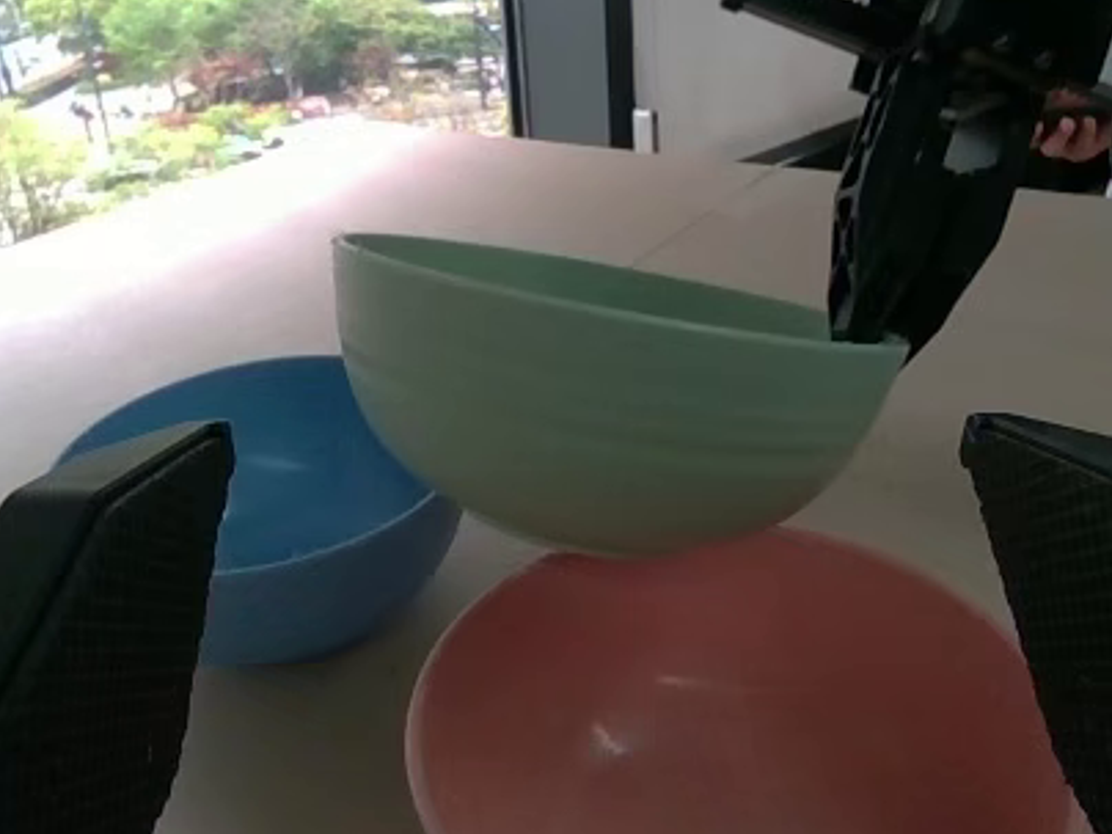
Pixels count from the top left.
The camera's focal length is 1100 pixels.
- Is the pink bowl near (741,780) sitting left or right of the blue bowl near (331,573) in the photo?
- right
- To end up at the green bowl near (615,411), should the blue bowl near (331,573) be nudged left or right?
- right
- The blue bowl near (331,573) won't move. To reach it, does the green bowl near (615,411) go up or down in the image?
- down
- For reaching the pink bowl near (741,780), does the green bowl near (615,411) go up or down in the picture?
- down
- Would a finger opening of 70 mm be too small for the green bowl near (615,411)?
- yep
